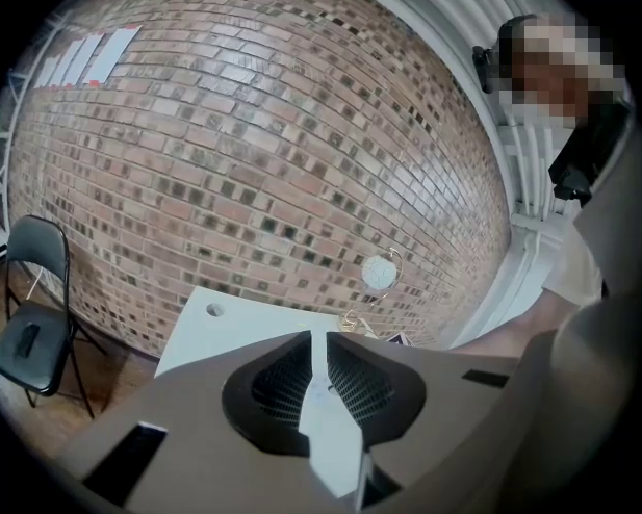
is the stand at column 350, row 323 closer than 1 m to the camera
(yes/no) yes
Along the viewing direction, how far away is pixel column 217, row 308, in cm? approximately 44.6 cm
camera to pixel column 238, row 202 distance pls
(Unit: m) approximately 0.462 m
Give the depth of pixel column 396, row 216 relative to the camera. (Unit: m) approximately 0.678 m
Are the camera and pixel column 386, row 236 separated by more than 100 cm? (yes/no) no
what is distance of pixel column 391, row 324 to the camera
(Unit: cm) approximately 103.5 cm
